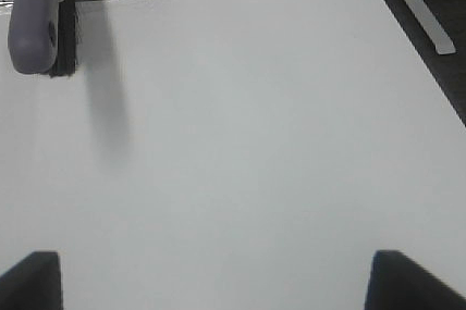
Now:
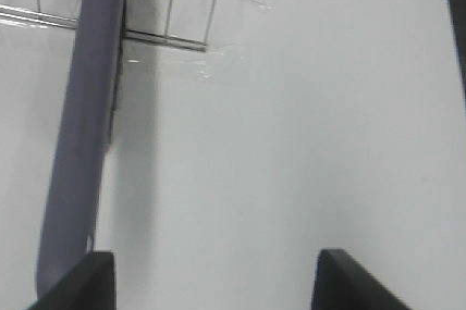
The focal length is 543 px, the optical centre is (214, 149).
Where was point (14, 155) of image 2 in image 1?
[0, 84]
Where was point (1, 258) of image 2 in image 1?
[2, 150]
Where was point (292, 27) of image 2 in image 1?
out of view
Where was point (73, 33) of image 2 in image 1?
hidden
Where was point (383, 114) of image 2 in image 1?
[308, 5]
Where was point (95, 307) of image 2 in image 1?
on the gripper
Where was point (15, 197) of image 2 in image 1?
[6, 110]
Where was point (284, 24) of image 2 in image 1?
out of view
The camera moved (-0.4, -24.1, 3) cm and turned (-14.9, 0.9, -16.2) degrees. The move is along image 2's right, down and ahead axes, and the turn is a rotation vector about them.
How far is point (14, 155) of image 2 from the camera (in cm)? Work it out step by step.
In image 1: (0, 84)
Lens distortion: small
Without the rotation = (0, 84) rotated by (14.9, -0.9, 16.2) degrees = (22, -132)
Parallax in y = -132 - 155 = -287 px
Pixels from centre = -132 - 149 = -281 px
Depth = (focal length * move down - pixels from centre * move ahead) / parallax = (543 * (-24.1) - (-281) * 3) / (-287) = (-13086.3 - (-843)) / (-287) = -12243.3 / (-287) = 42.7 cm
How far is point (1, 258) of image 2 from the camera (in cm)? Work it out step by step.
In image 1: (2, 150)
Lens distortion: small
Without the rotation = (2, 150) rotated by (14.9, -0.9, 16.2) degrees = (11, -58)
Parallax in y = -58 - 258 = -316 px
Pixels from centre = -58 - 149 = -207 px
Depth = (focal length * move down - pixels from centre * move ahead) / parallax = (543 * (-24.1) - (-207) * 3) / (-316) = (-13086.3 - (-621)) / (-316) = -12465.3 / (-316) = 39.4 cm
